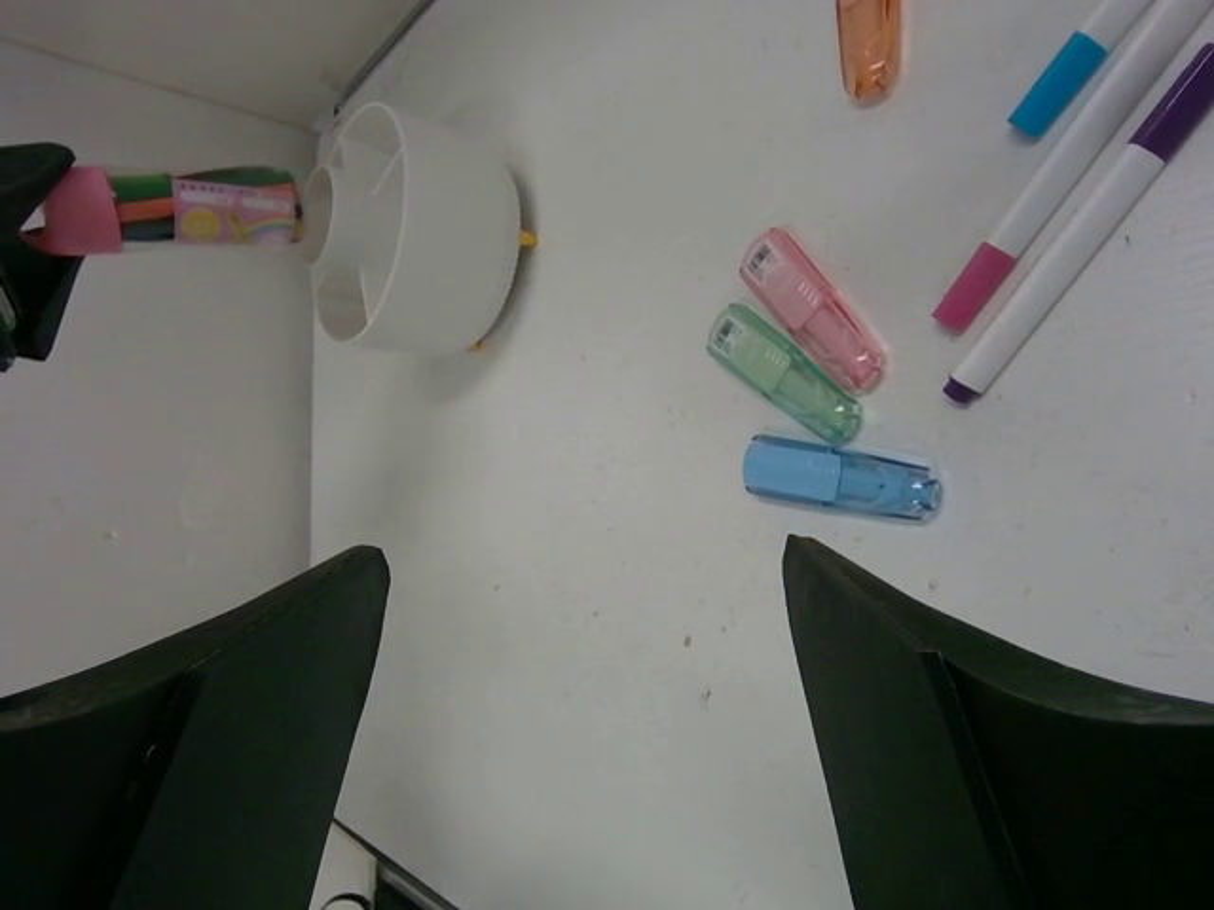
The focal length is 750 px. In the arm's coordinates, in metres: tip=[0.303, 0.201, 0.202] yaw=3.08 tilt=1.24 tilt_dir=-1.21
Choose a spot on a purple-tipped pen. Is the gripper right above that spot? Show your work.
Purple-tipped pen: pixel (1085, 228)
Where the gripper would land: (987, 565)
Offset right in the picture ~ 0.046 m
Offset up in the picture ~ 0.104 m
Picture right, in the arm's axes = (cos(yaw), sin(yaw)) = (cos(3.08), sin(3.08)) = (-0.998, 0.062)
Picture up, in the arm's axes = (-sin(yaw), cos(yaw)) = (-0.062, -0.998)
Move = offset right * picture right + offset up * picture up = 0.046 * (-0.998, 0.062) + 0.104 * (-0.062, -0.998) = (-0.052, -0.101) m
New position = tip + move = (0.303, 0.201) + (-0.052, -0.101) = (0.251, 0.100) m
Length of the move = sqrt((-0.052)**2 + (-0.101)**2) = 0.114 m
Lined up (within 0.02 m)? 0.114 >= 0.02, so no
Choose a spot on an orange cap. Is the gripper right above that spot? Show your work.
Orange cap: pixel (867, 38)
Where the gripper would land: (987, 565)
Offset right in the picture ~ -0.017 m
Offset up in the picture ~ 0.206 m
Picture right, in the arm's axes = (cos(yaw), sin(yaw)) = (cos(3.08), sin(3.08)) = (-0.998, 0.062)
Picture up, in the arm's axes = (-sin(yaw), cos(yaw)) = (-0.062, -0.998)
Move = offset right * picture right + offset up * picture up = -0.017 * (-0.998, 0.062) + 0.206 * (-0.062, -0.998) = (0.004, -0.207) m
New position = tip + move = (0.303, 0.201) + (0.004, -0.207) = (0.307, -0.006) m
Length of the move = sqrt(0.004**2 + (-0.207)**2) = 0.207 m
Lined up (within 0.02 m)? 0.207 >= 0.02, so no
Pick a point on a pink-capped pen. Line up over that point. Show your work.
Pink-capped pen: pixel (977, 285)
Where the gripper would land: (987, 565)
Offset right in the picture ~ 0.011 m
Offset up in the picture ~ 0.096 m
Picture right, in the arm's axes = (cos(yaw), sin(yaw)) = (cos(3.08), sin(3.08)) = (-0.998, 0.062)
Picture up, in the arm's axes = (-sin(yaw), cos(yaw)) = (-0.062, -0.998)
Move = offset right * picture right + offset up * picture up = 0.011 * (-0.998, 0.062) + 0.096 * (-0.062, -0.998) = (-0.017, -0.095) m
New position = tip + move = (0.303, 0.201) + (-0.017, -0.095) = (0.286, 0.106) m
Length of the move = sqrt((-0.017)**2 + (-0.095)**2) = 0.097 m
Lined up already (within 0.02 m)? 0.097 >= 0.02, so no
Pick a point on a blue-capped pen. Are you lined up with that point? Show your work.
Blue-capped pen: pixel (1063, 76)
Where the gripper would land: (987, 565)
Offset right in the picture ~ 0.047 m
Offset up in the picture ~ 0.155 m
Picture right, in the arm's axes = (cos(yaw), sin(yaw)) = (cos(3.08), sin(3.08)) = (-0.998, 0.062)
Picture up, in the arm's axes = (-sin(yaw), cos(yaw)) = (-0.062, -0.998)
Move = offset right * picture right + offset up * picture up = 0.047 * (-0.998, 0.062) + 0.155 * (-0.062, -0.998) = (-0.057, -0.152) m
New position = tip + move = (0.303, 0.201) + (-0.057, -0.152) = (0.246, 0.049) m
Length of the move = sqrt((-0.057)**2 + (-0.152)**2) = 0.162 m
Lined up (within 0.02 m)? 0.162 >= 0.02, so no
